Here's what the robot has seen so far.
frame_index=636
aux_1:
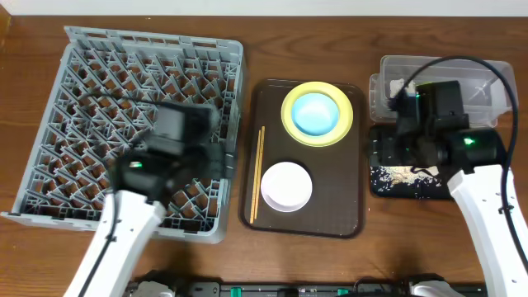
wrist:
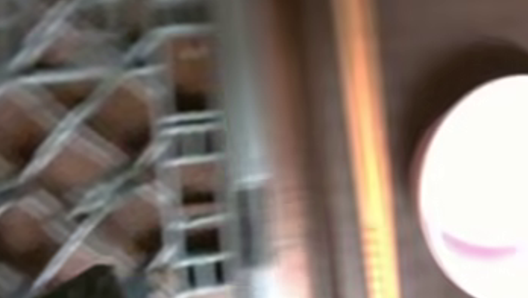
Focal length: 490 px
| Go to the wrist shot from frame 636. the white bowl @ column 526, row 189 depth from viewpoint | 281 millimetres |
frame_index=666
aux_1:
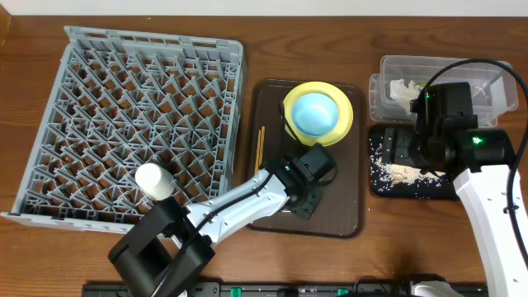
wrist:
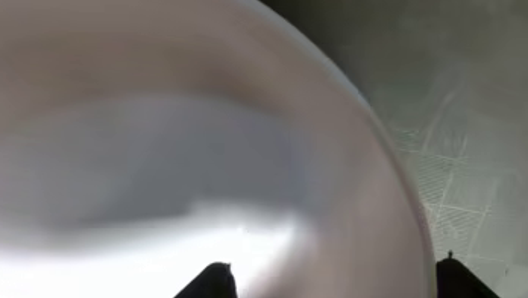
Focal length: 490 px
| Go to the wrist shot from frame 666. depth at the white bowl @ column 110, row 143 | 105 millimetres |
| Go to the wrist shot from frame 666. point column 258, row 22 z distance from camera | 93 millimetres |
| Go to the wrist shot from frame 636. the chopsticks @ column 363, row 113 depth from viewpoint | 274 millimetres |
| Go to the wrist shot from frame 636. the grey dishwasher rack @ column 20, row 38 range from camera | 253 millimetres |
